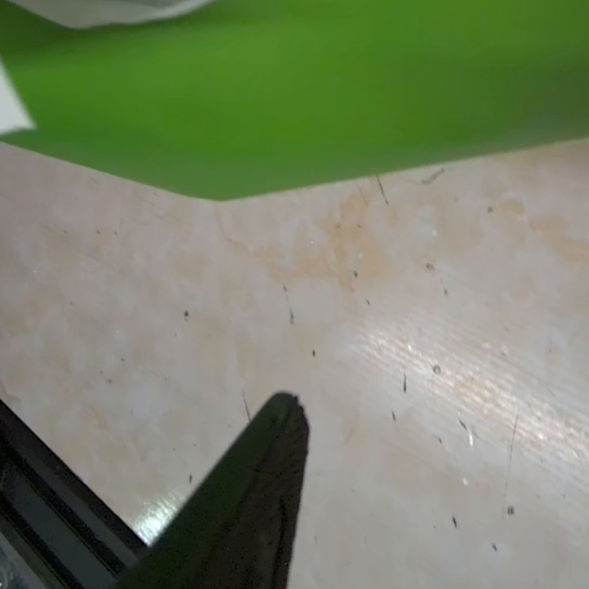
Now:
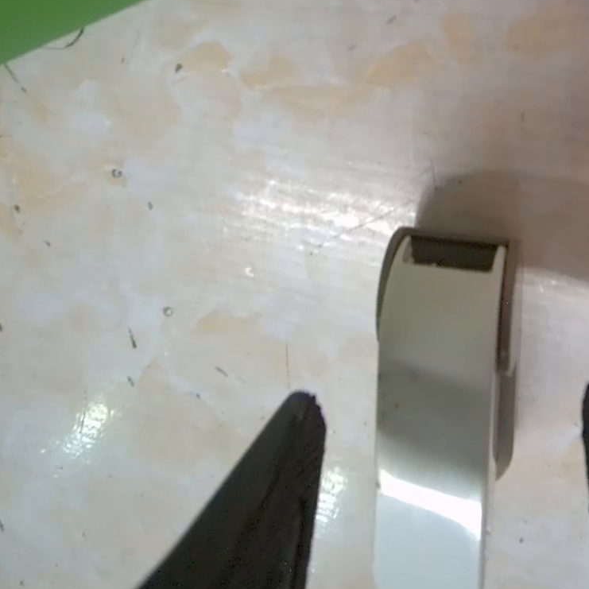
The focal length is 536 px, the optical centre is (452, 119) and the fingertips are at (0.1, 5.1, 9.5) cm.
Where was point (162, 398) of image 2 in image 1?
[413, 436]
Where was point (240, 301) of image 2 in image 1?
[491, 374]
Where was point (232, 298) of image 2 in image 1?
[486, 370]
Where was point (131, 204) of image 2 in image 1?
[433, 288]
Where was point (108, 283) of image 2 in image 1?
[401, 339]
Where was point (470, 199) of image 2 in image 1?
out of view
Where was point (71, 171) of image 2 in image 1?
[399, 258]
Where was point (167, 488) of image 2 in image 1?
[394, 513]
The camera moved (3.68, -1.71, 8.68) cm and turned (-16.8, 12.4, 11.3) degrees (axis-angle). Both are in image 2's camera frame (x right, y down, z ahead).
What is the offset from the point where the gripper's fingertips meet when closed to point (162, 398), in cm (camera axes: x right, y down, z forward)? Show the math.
Match in image 1: (413, 436)
Lens distortion: small
With the camera's turn undone = (413, 436) rotated by (16.8, -12.4, -11.3) degrees = (348, 268)
Shift in x = 348 - 162 = 186 px
Pixels from centre = 348 - 452 = -104 px
Depth = (focal length * move right - pixels from centre * move ahead) / shift = (536 * 3.68 - (-104) * 8.68) / 186 = (1972.48 - (-902.72)) / 186 = 2875.2 / 186 = 15.5 cm
Right of the camera ~ -8.4 cm
Down from the camera ~ 7.5 cm
From the fingertips = (right, down, depth) - fingertips = (-8.4, 7.5, 15.5) - (0.1, 5.1, 9.5) = (-8.5, 2.4, 6.0) cm
Between the fingers? no
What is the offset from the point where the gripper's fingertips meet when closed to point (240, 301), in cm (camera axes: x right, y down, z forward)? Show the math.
Match in image 1: (491, 374)
Lens distortion: small
With the camera's turn undone = (491, 374) rotated by (16.8, -12.4, -11.3) degrees = (406, 201)
Shift in x = 406 - 240 = 166 px
Pixels from centre = 406 - 452 = -46 px
Depth = (focal length * move right - pixels from centre * move ahead) / shift = (536 * 3.68 - (-46) * 8.68) / 166 = (1972.48 - (-399.28)) / 166 = 2371.76 / 166 = 14.3 cm
Right of the camera ~ -5.7 cm
Down from the camera ~ 4.5 cm
From the fingertips = (right, down, depth) - fingertips = (-5.7, 4.5, 14.3) - (0.1, 5.1, 9.5) = (-5.8, -0.6, 4.8) cm
Between the fingers? no
